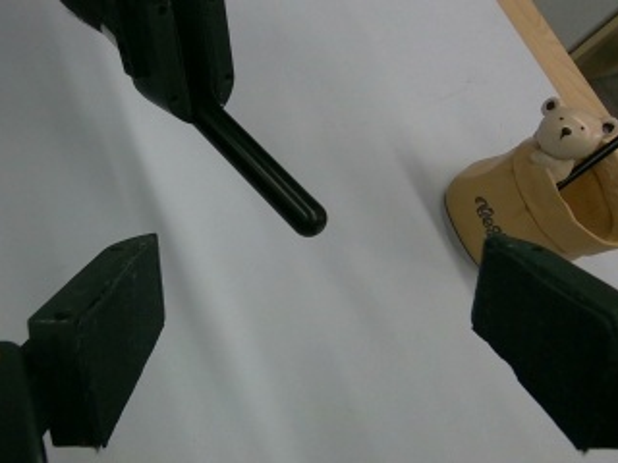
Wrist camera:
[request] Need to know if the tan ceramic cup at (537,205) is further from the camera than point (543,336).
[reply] Yep
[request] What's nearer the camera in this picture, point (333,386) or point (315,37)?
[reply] Point (333,386)
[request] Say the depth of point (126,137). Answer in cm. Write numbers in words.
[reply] Twenty-three centimetres
